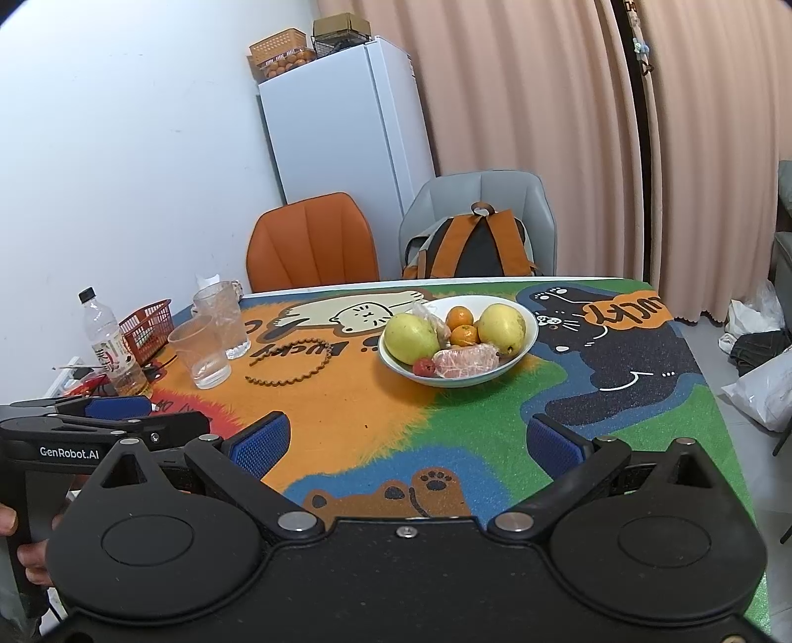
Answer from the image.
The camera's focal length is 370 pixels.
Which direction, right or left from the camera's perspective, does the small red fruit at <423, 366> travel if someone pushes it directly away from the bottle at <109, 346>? right
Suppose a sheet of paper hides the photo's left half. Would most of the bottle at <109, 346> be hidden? yes
